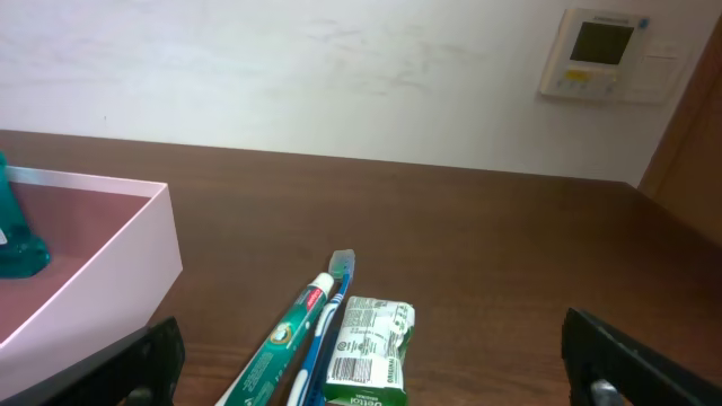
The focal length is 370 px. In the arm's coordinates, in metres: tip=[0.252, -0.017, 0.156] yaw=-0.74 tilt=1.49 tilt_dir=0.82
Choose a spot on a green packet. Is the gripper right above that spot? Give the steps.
Green packet: pixel (364, 376)
Spot straight below the gripper: below the picture
Error right in the picture ≈ 0.020 m
Error up in the picture ≈ 0.085 m
Picture right, in the arm's axes = (cos(yaw), sin(yaw)) = (cos(-0.74), sin(-0.74)) = (0.738, -0.674)
Picture up, in the arm's axes = (-sin(yaw), cos(yaw)) = (0.674, 0.738)
Move = error right × picture right + error up × picture up = 0.020 × (0.738, -0.674) + 0.085 × (0.674, 0.738) = (0.072, 0.049) m
New position = tip + move = (0.252, -0.017) + (0.072, 0.049) = (0.324, 0.032) m
Length of the move = √(0.072² + 0.049²) = 0.087 m
Lined up (within 0.02 m)? 0.087 ≥ 0.02, so no
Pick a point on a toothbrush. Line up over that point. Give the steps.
Toothbrush: pixel (342, 264)
Spot straight below the gripper: below the picture
Error right in the picture ≈ 0.002 m
Error up in the picture ≈ 0.219 m
Picture right, in the arm's axes = (cos(yaw), sin(yaw)) = (cos(-0.74), sin(-0.74)) = (0.738, -0.674)
Picture up, in the arm's axes = (-sin(yaw), cos(yaw)) = (0.674, 0.738)
Move = error right × picture right + error up × picture up = 0.002 × (0.738, -0.674) + 0.219 × (0.674, 0.738) = (0.149, 0.160) m
New position = tip + move = (0.252, -0.017) + (0.149, 0.160) = (0.401, 0.143) m
Length of the move = √(0.149² + 0.160²) = 0.219 m
Lined up before moving (within 0.02 m)? 0.219 ≥ 0.02, so no
